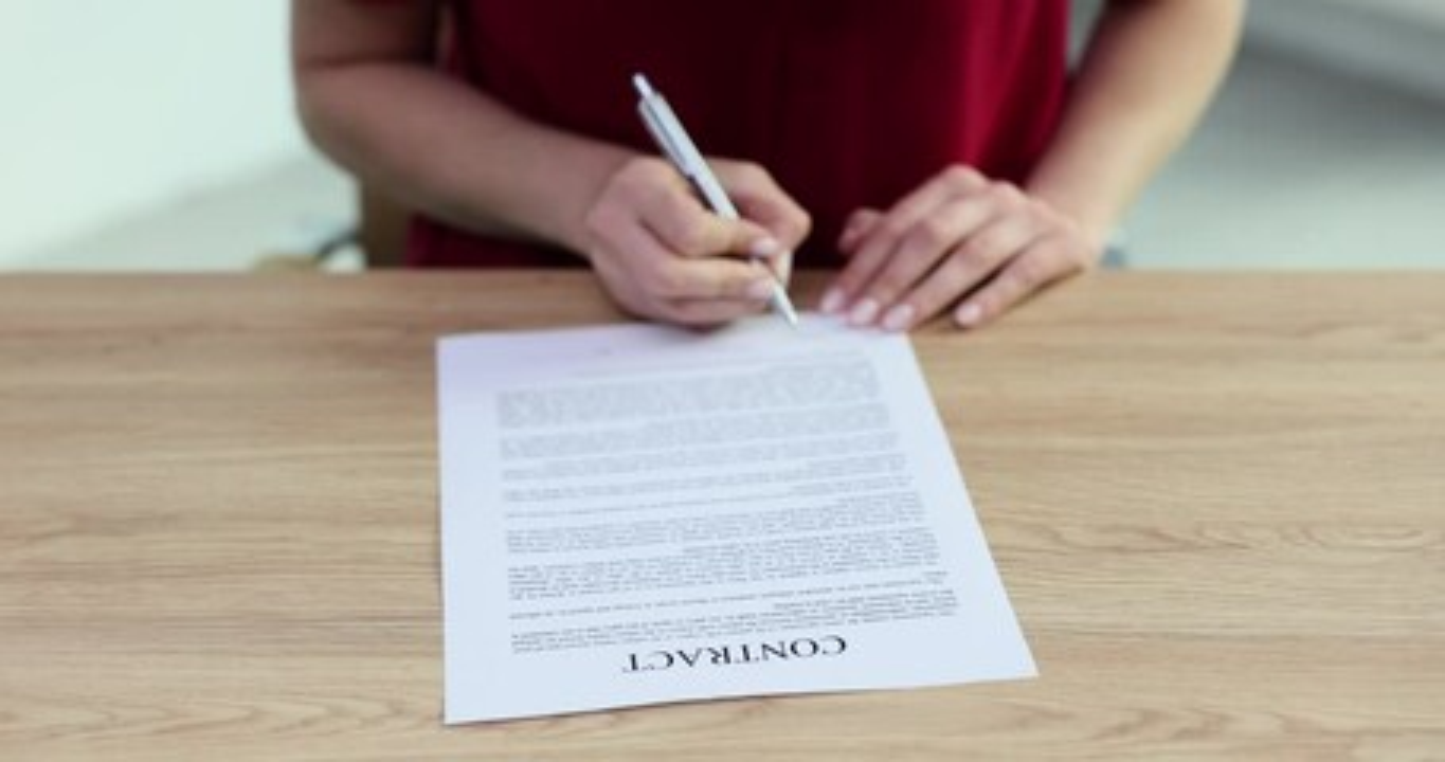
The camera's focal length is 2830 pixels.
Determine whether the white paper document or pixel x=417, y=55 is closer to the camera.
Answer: The white paper document
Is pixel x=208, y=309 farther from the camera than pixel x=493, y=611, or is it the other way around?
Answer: Pixel x=208, y=309
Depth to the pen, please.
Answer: 122.6 cm
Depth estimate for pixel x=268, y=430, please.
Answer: 115.6 cm
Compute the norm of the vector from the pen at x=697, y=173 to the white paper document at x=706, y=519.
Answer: 19.4 cm
